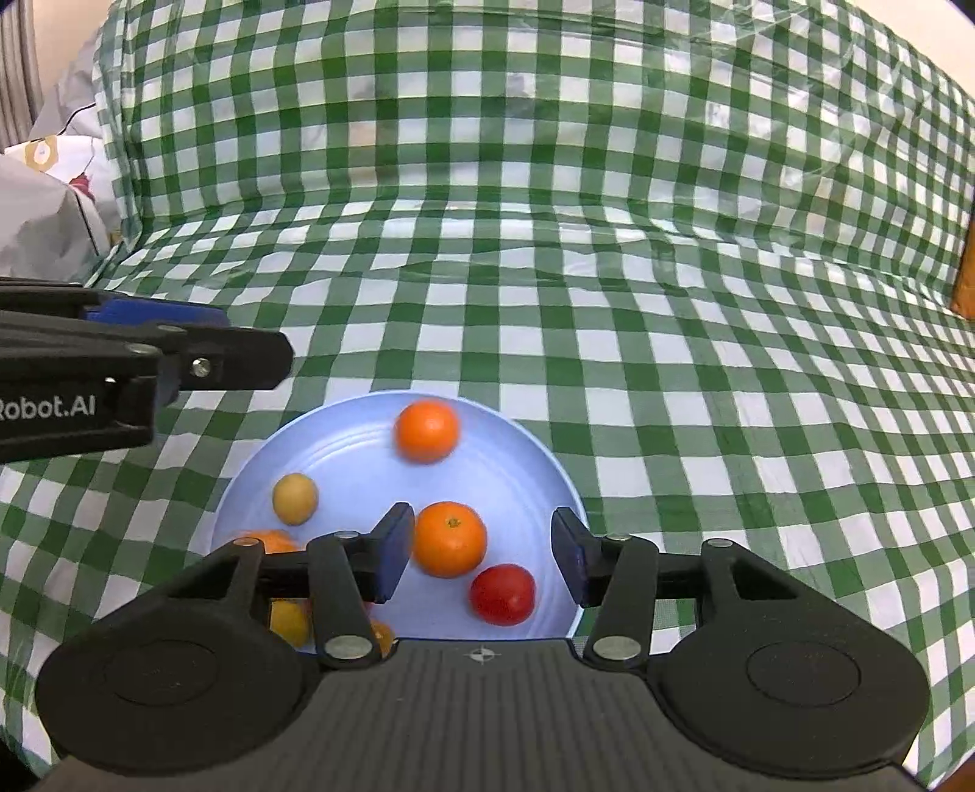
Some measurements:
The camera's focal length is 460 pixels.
In this photo, the way the small yellow fruit located at (295, 499) must go, left or right, to reach the light blue plate located at (524, 463) is right.
Relative to the red tomato located at (503, 594), the small yellow fruit located at (295, 499) is on the left in the image.
Vertical direction of the blurred orange located at (426, 431) from the red tomato located at (503, 594) in the frame: up
Considering only the image's vertical axis, the way the red tomato located at (503, 594) lies from the light blue plate located at (524, 463) is down.
The move from the blurred orange located at (426, 431) to the small yellow fruit located at (295, 499) in camera left/right, up/down and forward/back is 7.1 cm left, 3.7 cm down and 2.3 cm back.
